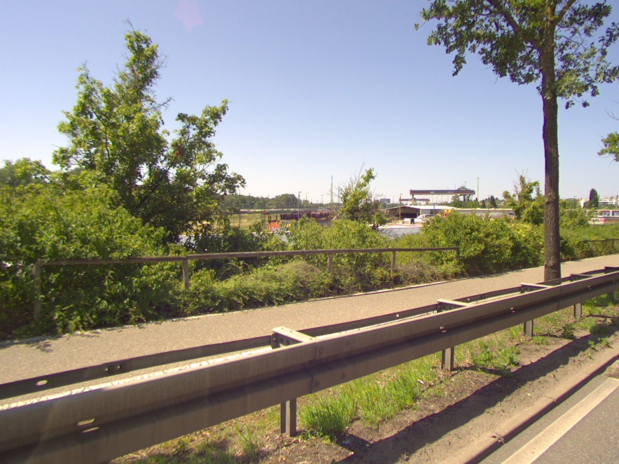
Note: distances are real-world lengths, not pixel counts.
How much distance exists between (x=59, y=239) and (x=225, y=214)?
4.55m

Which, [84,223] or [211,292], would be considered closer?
[84,223]

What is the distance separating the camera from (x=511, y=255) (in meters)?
13.6

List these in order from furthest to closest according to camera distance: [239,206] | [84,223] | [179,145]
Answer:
[239,206], [179,145], [84,223]

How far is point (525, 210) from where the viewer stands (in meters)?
24.8

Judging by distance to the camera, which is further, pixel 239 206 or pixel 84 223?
pixel 239 206

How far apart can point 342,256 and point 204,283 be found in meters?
3.25

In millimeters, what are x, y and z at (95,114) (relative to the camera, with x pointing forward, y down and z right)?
(7636, -2013, -3801)

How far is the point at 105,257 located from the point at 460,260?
907 centimetres

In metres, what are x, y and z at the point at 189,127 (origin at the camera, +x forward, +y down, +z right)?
(9.19, -2.15, -2.56)

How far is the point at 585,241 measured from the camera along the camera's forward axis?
20831 millimetres

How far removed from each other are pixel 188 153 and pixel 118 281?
4375mm

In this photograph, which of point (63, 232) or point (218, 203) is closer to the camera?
point (63, 232)

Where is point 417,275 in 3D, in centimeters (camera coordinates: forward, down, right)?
(1027, 99, 253)

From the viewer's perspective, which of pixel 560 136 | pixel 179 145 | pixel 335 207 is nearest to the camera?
pixel 560 136

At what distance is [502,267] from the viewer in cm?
1351

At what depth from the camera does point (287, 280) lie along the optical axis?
25.2ft

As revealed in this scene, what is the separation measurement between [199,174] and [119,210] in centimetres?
305

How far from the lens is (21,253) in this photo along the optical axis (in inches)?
204

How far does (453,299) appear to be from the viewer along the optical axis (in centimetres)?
823

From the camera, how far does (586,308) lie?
7.24 metres

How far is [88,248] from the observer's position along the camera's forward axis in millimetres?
5600

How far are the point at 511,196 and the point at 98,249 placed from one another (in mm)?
24794
